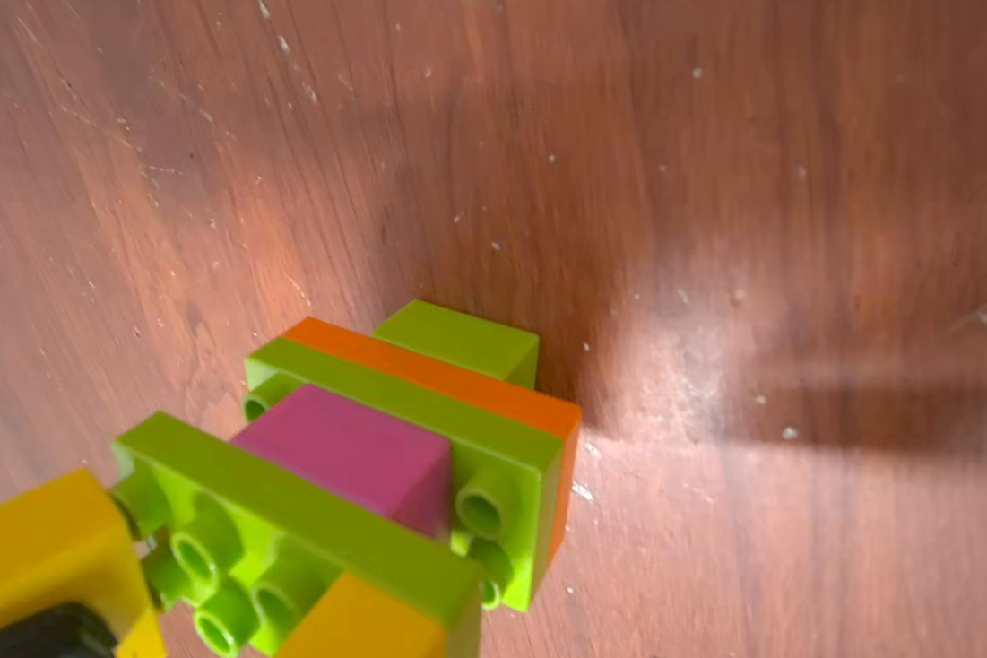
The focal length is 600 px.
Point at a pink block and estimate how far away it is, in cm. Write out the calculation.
Position in the image: (375, 460)
Opposite edges: (267, 412), (450, 493)
Size in the image = sqrt((450 - 267)**2 + (493 - 412)**2) = 200 px
Real size ~ 3.4 cm
Distance from the camera = focal length * real size / size in the image = 600 * 3.4 / 200 = 10.2 cm
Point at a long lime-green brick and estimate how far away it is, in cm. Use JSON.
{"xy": [290, 519], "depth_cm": 8.3}
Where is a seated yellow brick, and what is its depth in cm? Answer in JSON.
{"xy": [46, 553], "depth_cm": 8.4}
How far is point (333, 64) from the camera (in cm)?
12.3
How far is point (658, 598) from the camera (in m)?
0.139
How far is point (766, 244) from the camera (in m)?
0.097
